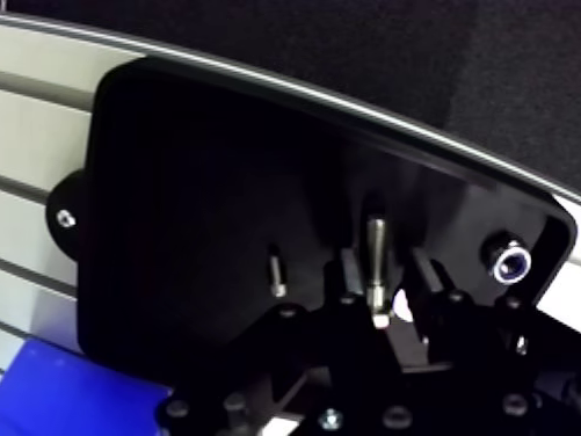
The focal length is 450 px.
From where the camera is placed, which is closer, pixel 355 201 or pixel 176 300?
pixel 355 201

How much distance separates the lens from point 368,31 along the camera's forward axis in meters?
0.998

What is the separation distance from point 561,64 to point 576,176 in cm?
35.2

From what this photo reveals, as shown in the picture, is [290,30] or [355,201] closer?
[355,201]

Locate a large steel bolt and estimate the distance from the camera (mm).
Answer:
(377,255), 172 mm

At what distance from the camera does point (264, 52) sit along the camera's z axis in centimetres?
103.5

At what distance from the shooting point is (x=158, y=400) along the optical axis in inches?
8.88

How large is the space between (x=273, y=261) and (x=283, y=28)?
95.0cm

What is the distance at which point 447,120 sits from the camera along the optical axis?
1088 millimetres

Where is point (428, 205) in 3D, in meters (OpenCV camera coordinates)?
(0.055, -0.005, 0.173)

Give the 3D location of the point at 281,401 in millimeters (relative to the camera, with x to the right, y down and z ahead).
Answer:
(-3, 54, 123)

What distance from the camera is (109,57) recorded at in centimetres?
15.4

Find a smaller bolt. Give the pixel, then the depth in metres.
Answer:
(276,273), 0.184 metres

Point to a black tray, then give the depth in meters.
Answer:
[198,197], 0.175 meters

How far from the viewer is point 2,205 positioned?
0.609 ft

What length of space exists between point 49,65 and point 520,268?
0.706 ft

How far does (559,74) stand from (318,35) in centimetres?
66.1

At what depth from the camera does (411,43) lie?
1004 mm

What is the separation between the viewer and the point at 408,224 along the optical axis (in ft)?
0.580

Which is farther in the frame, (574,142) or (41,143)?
(574,142)

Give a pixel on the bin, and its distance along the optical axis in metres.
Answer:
[58, 393], 0.199 metres
